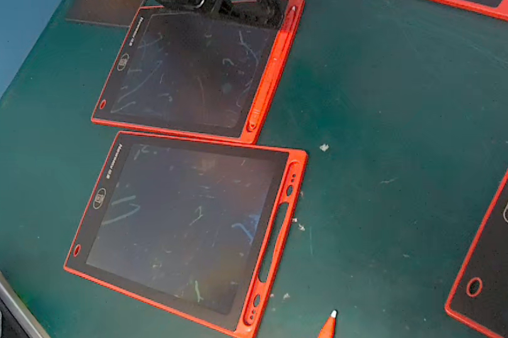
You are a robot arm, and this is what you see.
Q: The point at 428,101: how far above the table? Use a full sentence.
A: Measured up from the table, the point at 428,101 is at 0.0 in.
